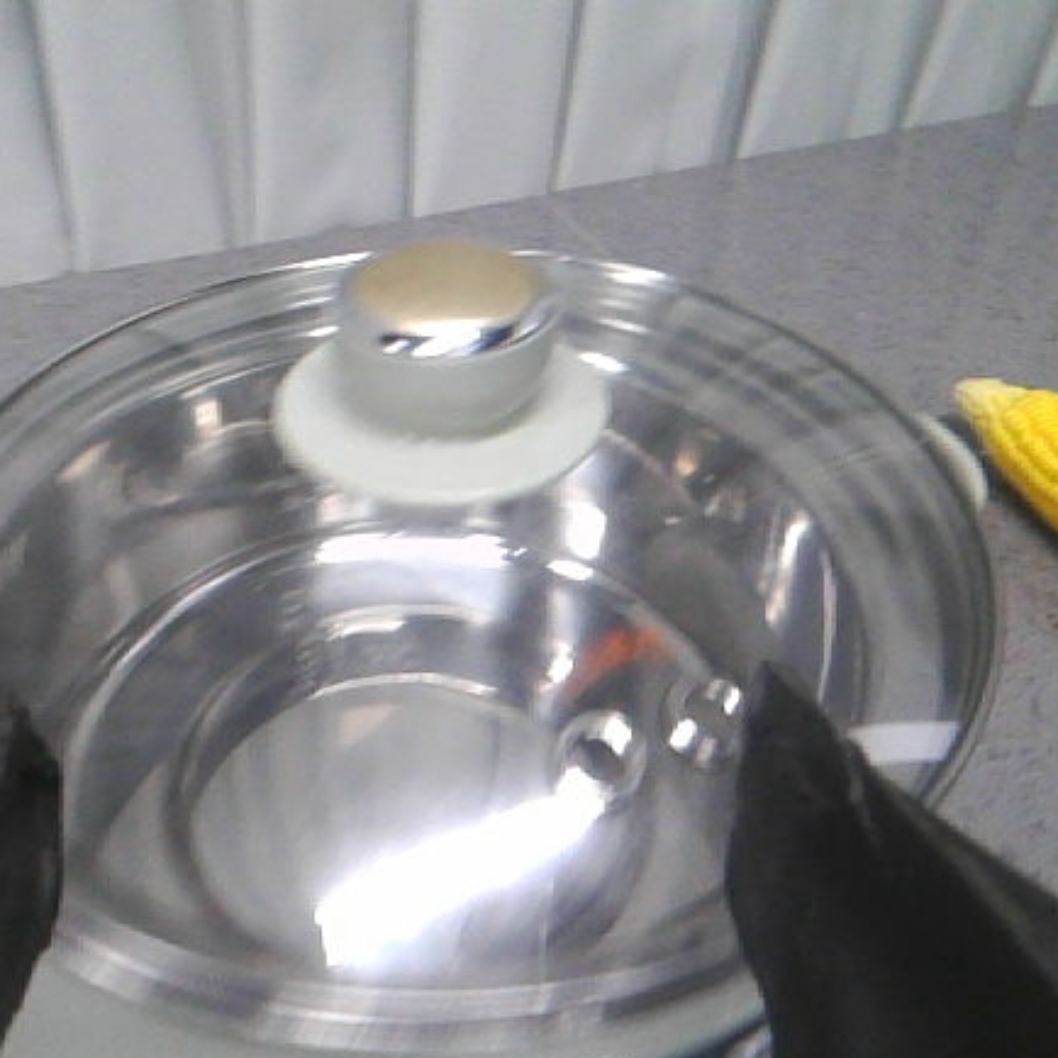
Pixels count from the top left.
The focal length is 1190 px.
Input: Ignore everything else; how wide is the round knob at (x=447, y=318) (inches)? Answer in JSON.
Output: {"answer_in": 1.6}
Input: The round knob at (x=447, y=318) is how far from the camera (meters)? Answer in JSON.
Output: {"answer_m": 0.226}
